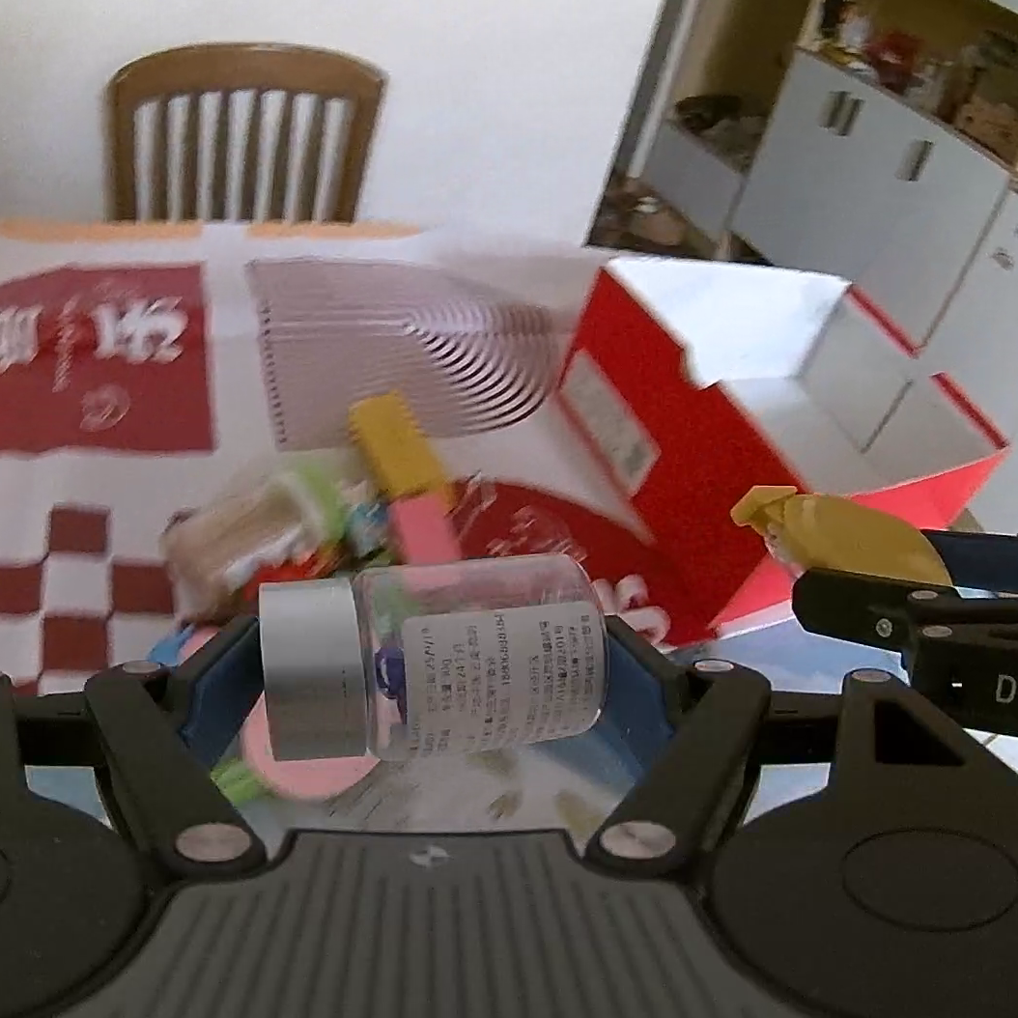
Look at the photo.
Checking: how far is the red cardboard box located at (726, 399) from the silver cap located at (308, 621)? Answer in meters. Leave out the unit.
0.29

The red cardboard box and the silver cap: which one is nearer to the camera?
silver cap

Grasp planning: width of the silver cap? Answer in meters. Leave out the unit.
0.02

